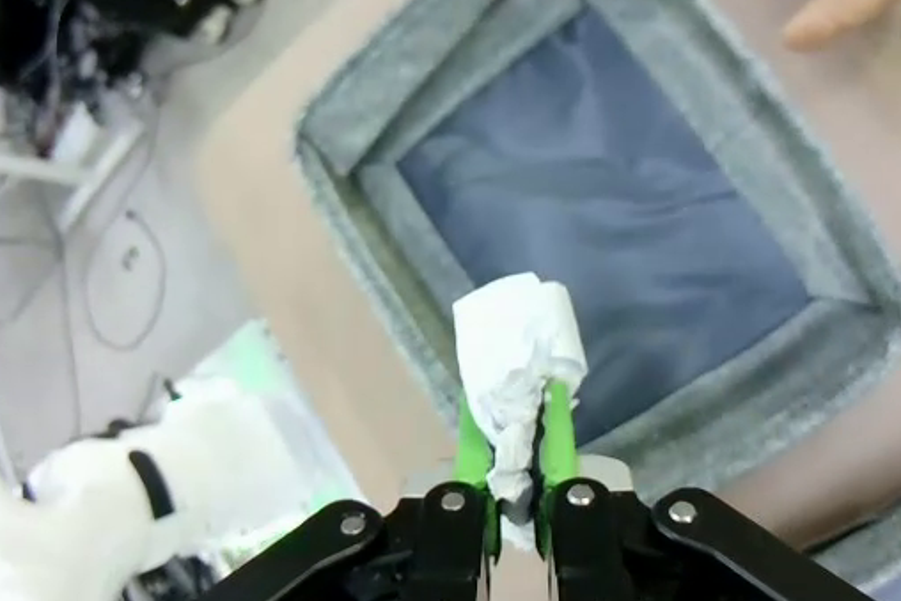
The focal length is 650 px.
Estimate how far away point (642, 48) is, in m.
0.350
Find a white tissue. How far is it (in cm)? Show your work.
Location: (515, 327)
Opposite edges: (467, 400), (585, 370)
Apparent size = √((585 − 467)² + (400 − 370)²) = 122 px
True size ≈ 2.7 cm
Depth = focal length × true size / apparent size = 650 × 2.7 / 122 = 14.4 cm
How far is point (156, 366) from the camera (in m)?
1.727
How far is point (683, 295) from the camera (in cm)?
34.2
